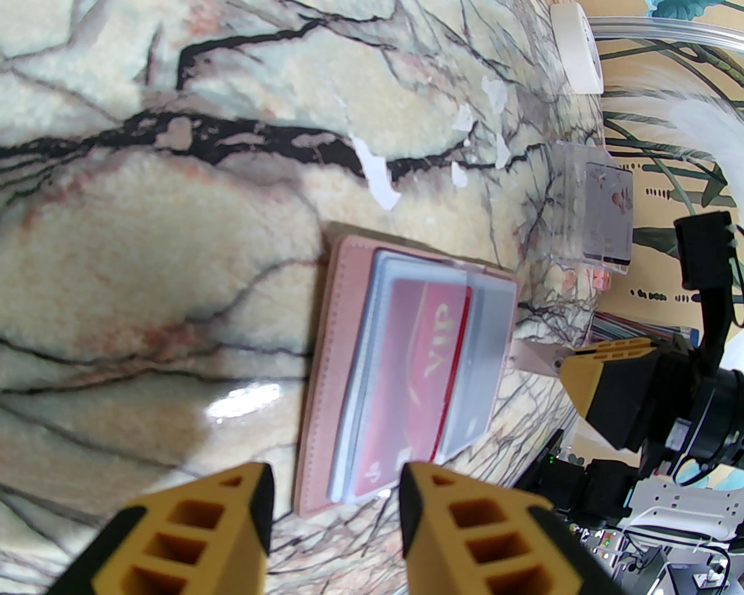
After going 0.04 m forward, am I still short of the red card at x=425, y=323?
Yep
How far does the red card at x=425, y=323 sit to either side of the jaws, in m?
0.040 m to the right
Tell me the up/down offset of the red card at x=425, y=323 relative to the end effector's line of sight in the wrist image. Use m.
0.006 m up
